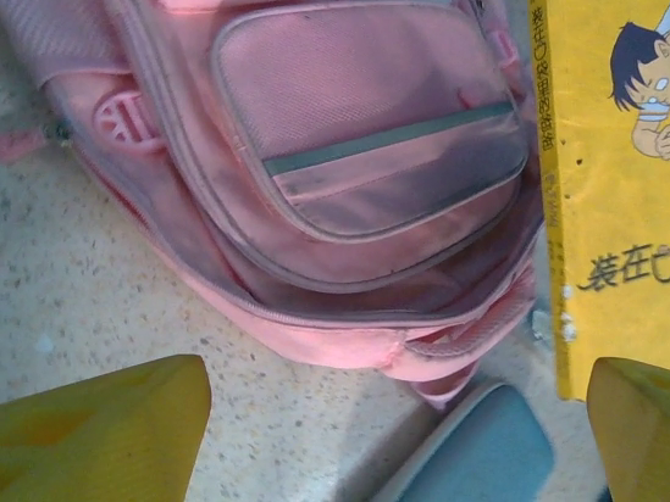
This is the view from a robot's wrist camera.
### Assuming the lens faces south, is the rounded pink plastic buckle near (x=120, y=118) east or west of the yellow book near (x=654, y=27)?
east

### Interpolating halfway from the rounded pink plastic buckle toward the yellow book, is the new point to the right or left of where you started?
right

